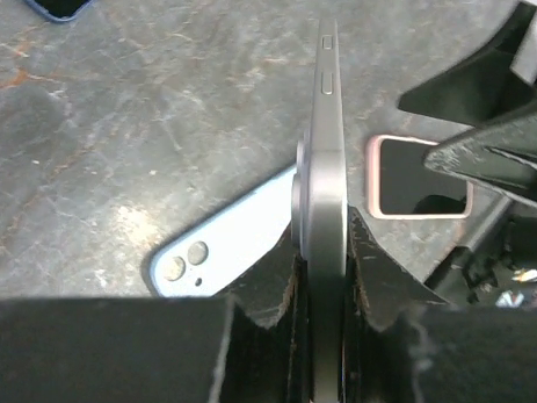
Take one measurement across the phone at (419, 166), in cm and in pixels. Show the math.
Physical size ≈ 7.6 cm
Opposite edges: (419, 139), (419, 218)
Size in pixels = 218 - 139 = 79 px
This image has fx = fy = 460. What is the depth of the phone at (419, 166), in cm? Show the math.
Distance from the camera = focal length × physical size / size in pixels = 460 × 7.6 / 79 = 44.3 cm
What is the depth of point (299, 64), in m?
0.367
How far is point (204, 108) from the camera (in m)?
0.310
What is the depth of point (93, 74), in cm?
26.4
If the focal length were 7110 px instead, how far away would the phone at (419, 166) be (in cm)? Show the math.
Distance from the camera = focal length × physical size / size in pixels = 7110 × 7.6 / 79 = 684.0 cm
